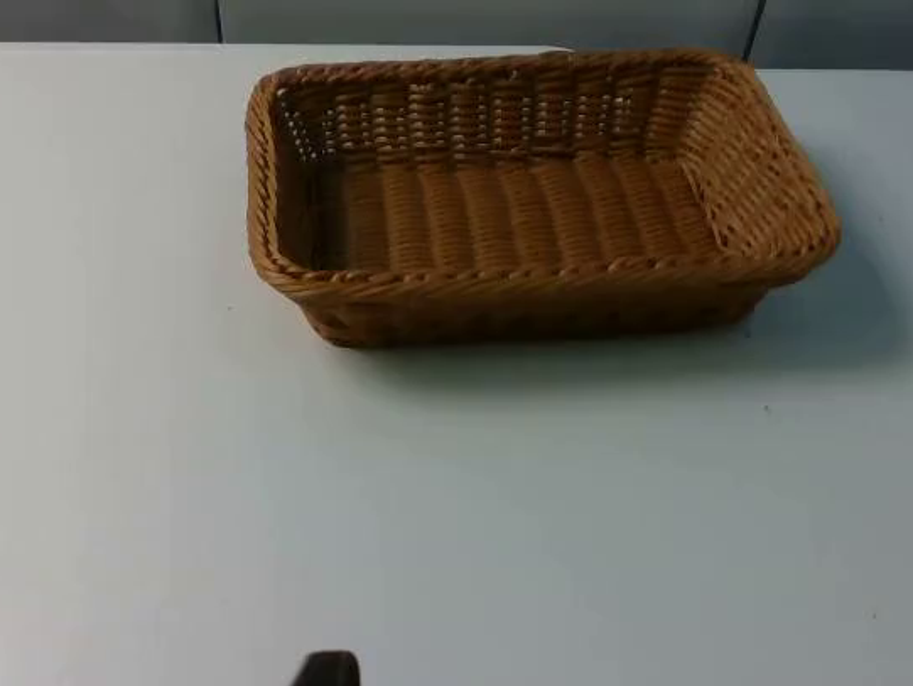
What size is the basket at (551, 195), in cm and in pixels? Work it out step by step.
Real span ≈ 29.7 cm
Edges: (249, 211), (817, 181)
Span in pixels = √((817 - 249)² + (211 - 181)²) = 569 px
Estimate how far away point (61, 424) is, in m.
0.508
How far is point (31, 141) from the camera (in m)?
0.661
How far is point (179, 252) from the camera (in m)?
0.595
